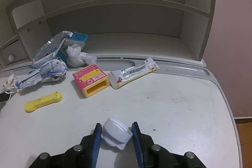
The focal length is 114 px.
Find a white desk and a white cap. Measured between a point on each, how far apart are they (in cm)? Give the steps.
White desk: pixel (181, 107), depth: about 13.8 cm
White cap: pixel (116, 133), depth: about 9.7 cm
Offset in the image plane: about 9.1 cm
Depth offset = 13.8 - 9.7 = 4.1 cm
Total distance = sqrt(offset in the image plane^2 + depth offset^2) = sqrt(9.1^2 + 4.1^2) = 10.0 cm
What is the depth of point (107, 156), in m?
0.11
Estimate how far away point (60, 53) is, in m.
0.20
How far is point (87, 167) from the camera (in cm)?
6.2
